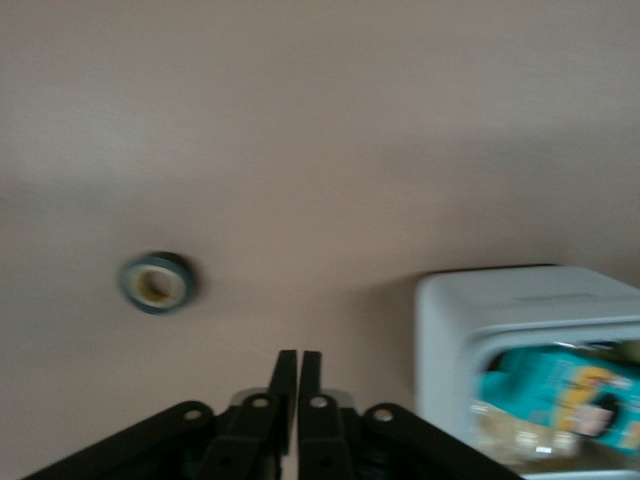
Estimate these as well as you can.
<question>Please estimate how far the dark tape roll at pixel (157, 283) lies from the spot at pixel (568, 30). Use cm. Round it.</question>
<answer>Estimated: 36 cm.</answer>
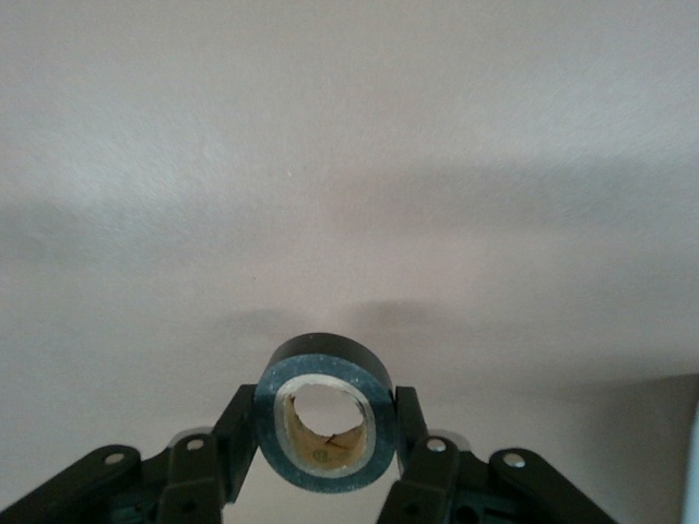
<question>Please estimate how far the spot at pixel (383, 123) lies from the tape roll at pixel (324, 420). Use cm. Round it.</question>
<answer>Estimated: 15 cm.</answer>
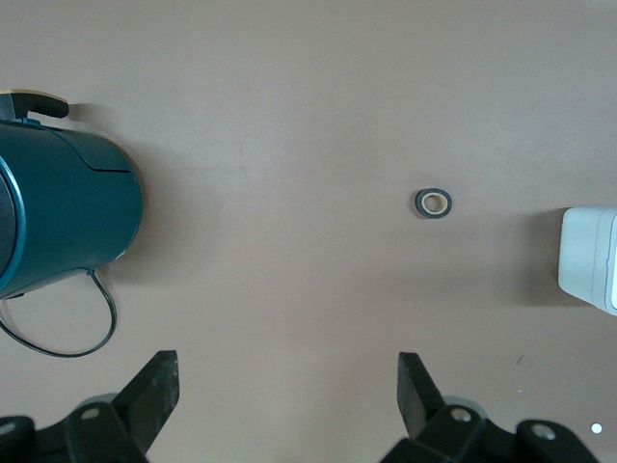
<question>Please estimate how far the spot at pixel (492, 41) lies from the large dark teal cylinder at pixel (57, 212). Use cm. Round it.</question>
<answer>Estimated: 65 cm.</answer>
